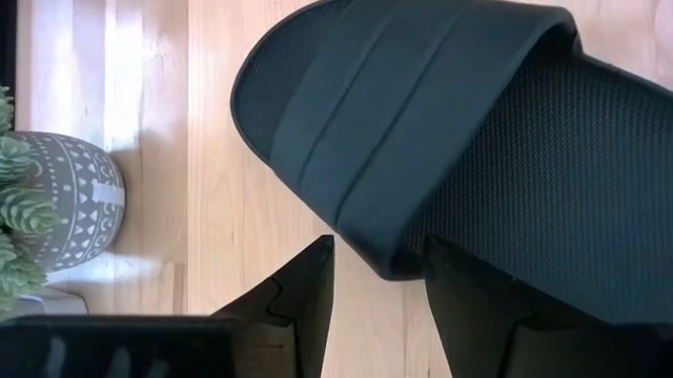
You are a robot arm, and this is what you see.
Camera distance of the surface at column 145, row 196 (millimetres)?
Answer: 222 mm.
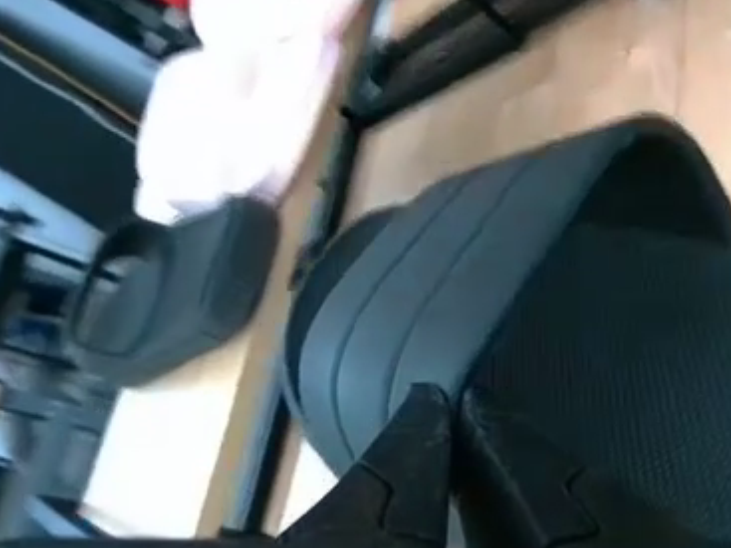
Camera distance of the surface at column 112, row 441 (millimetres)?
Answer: 444 mm.
